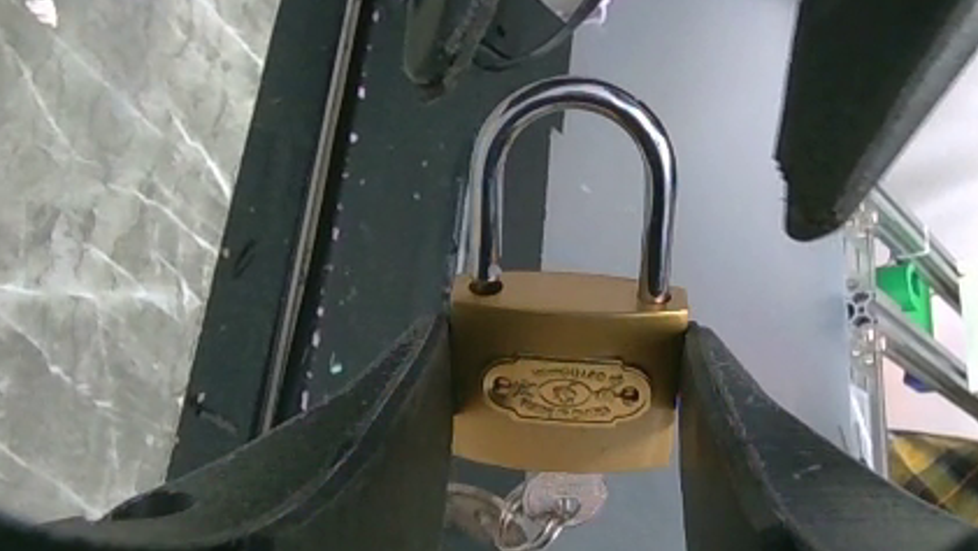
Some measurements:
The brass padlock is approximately 3.3 centimeters in width.
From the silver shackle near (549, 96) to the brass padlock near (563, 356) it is 4.0 centimeters.
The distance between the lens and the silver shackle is 13.0 centimeters.
